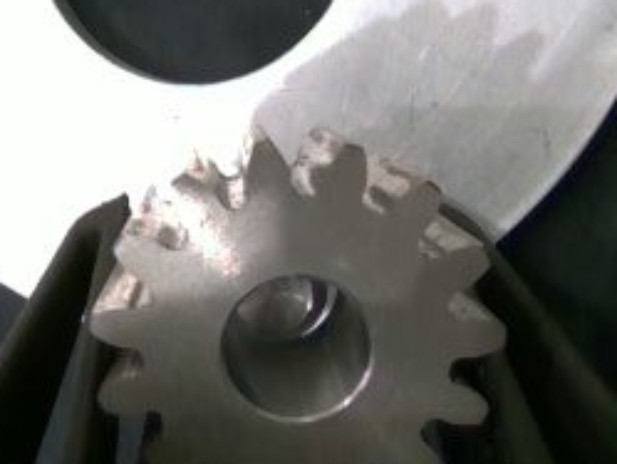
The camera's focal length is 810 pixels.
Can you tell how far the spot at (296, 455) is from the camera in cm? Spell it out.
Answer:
nine centimetres
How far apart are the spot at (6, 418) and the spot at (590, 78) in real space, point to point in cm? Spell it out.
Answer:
ten centimetres
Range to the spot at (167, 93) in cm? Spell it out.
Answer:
thirteen centimetres
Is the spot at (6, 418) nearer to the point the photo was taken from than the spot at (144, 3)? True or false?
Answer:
true
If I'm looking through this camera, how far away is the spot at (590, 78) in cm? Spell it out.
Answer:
thirteen centimetres
